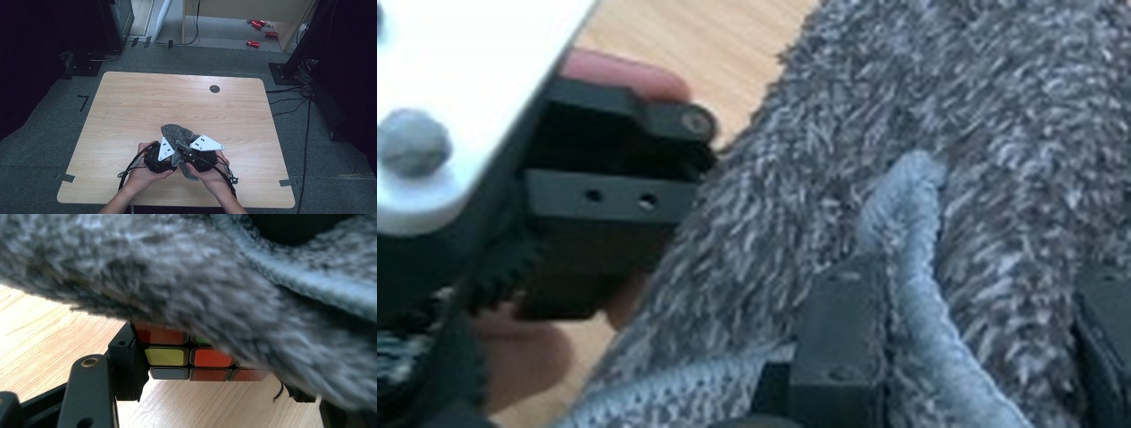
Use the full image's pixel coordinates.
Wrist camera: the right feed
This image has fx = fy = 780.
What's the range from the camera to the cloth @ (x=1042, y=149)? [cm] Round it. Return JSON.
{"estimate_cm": 10}
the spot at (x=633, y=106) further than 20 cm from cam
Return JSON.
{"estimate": false}
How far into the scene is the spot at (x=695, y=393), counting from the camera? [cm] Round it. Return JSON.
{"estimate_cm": 9}
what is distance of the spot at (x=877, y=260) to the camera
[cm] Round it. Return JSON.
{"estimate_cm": 9}
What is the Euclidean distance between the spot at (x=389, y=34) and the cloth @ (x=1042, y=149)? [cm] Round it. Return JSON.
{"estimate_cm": 7}
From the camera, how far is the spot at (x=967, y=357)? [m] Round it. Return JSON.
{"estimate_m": 0.08}
